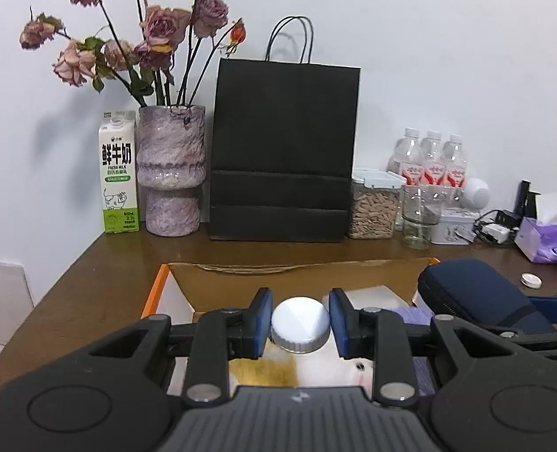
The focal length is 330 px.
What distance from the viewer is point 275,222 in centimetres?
60.7

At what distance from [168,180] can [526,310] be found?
546 mm

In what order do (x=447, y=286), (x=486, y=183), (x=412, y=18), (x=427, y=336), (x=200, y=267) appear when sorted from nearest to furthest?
(x=427, y=336)
(x=447, y=286)
(x=200, y=267)
(x=412, y=18)
(x=486, y=183)

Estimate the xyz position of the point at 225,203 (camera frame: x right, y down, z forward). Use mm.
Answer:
(-95, -41, 591)

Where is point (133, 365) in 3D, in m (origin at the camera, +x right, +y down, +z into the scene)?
(-0.035, 0.033, 0.069)

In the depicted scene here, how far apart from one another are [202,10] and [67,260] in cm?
67.2

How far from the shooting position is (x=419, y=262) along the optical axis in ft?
1.30

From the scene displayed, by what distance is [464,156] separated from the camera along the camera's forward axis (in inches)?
27.09

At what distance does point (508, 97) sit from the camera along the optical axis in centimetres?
66.4

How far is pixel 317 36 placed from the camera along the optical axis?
60.3 centimetres

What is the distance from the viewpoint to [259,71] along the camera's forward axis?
53.0 centimetres

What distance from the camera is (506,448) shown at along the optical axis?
1.41 inches

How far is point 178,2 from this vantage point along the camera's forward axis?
554 mm

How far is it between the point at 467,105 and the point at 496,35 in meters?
0.23

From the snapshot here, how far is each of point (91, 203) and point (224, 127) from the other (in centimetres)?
38.7

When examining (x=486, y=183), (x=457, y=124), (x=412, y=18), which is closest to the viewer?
(x=412, y=18)

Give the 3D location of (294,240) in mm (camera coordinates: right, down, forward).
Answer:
(30, 26, 620)

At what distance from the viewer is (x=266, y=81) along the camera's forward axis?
0.54 meters

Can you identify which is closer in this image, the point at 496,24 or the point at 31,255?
the point at 496,24

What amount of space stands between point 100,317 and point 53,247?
516 millimetres

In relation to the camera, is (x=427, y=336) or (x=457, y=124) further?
(x=457, y=124)

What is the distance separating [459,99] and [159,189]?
27.34 inches

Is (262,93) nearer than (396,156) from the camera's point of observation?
Yes
